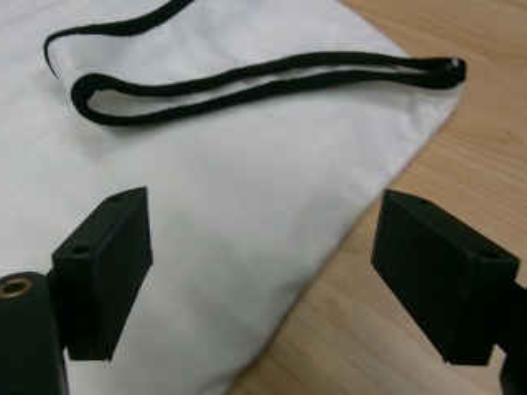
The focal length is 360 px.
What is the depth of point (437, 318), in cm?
7.3
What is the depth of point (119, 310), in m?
0.077
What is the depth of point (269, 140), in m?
0.161
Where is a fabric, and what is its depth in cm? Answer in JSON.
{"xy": [264, 171], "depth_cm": 15.2}
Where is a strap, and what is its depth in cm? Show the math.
Pixel: (432, 73)
Edge pixels: (73, 103), (465, 66)
Span in pixels = √((465 - 73)² + (103 - 66)²) = 394 px
True span ≈ 19.1 cm
Depth = focal length · true span / span in pixels = 360 · 19.1 / 394 = 17.5 cm
